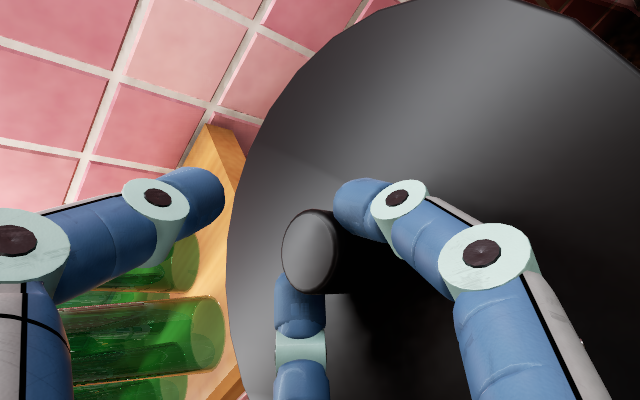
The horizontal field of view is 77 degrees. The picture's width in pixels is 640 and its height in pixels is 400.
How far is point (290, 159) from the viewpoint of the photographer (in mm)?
187

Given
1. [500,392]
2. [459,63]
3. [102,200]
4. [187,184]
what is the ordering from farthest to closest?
[459,63], [187,184], [102,200], [500,392]

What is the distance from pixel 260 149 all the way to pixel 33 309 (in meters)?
0.15

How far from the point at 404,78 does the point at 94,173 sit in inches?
16.14

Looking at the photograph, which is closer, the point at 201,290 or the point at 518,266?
the point at 518,266

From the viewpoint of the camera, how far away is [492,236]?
0.08m

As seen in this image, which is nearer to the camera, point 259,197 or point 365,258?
point 365,258

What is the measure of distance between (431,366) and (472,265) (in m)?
0.06

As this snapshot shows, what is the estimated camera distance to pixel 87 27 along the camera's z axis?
0.34 metres

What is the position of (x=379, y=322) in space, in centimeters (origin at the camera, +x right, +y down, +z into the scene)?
(2.0, 4.2, 14.0)

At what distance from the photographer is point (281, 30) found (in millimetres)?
419

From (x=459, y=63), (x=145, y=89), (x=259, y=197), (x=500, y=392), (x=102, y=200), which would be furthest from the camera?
(x=145, y=89)

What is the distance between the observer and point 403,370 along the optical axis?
5.14 inches

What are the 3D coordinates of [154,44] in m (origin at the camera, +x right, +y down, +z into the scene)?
(-0.153, -0.144, 0.376)

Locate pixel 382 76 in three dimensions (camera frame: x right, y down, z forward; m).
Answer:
(0.024, -0.046, 0.153)

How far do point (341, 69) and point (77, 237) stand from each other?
124 mm

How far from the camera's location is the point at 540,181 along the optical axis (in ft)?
0.35

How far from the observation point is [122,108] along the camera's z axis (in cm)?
40.6

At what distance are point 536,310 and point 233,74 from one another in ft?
1.37

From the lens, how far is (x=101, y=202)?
87 millimetres

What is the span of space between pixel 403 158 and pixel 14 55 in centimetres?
35.7

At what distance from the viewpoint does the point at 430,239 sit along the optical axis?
0.09 m

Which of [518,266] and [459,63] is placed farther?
[459,63]
